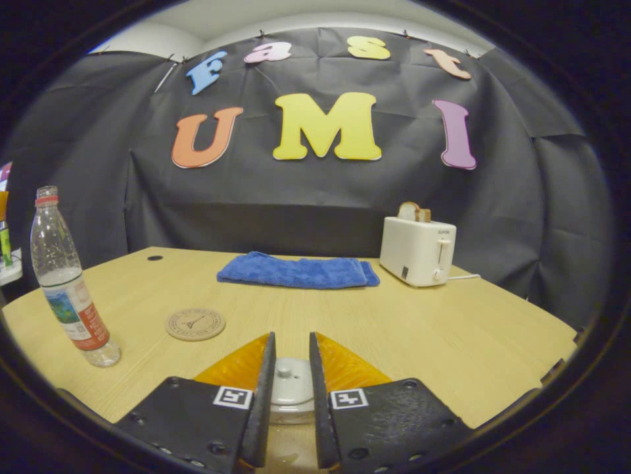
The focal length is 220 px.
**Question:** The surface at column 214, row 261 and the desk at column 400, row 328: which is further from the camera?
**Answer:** The surface at column 214, row 261

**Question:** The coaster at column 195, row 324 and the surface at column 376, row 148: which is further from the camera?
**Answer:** The surface at column 376, row 148

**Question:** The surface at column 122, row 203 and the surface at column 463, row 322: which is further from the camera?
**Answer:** The surface at column 122, row 203

